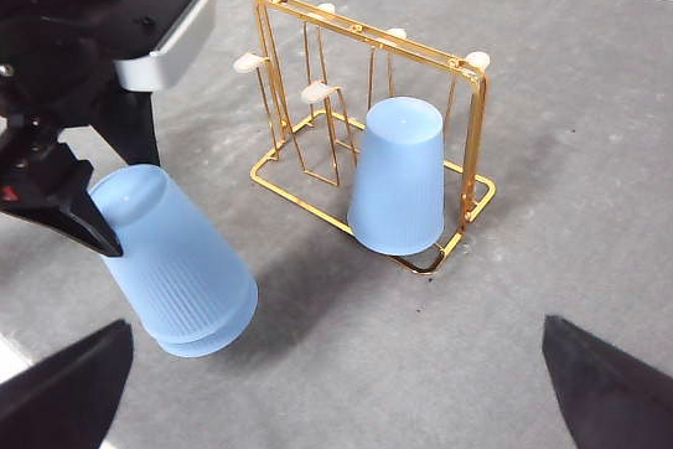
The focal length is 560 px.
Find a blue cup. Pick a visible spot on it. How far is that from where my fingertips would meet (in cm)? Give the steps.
Where the fingertips would meet: pixel (341, 336), depth ≈ 12.3 cm
Blue cup: pixel (191, 289), depth ≈ 35.9 cm
Forward = object depth - fingertip depth = 35.9 - 12.3 = 23.6 cm
Right of the fingertips ≈ -9.5 cm
Down from the fingertips ≈ 2.7 cm
Straight-line distance = √(forward² + right² + down²) = √(23.6² + (-9.5)² + 2.7²) = 25.6 cm
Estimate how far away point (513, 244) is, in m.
0.498
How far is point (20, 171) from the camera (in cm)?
26.0
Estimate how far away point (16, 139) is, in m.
0.266
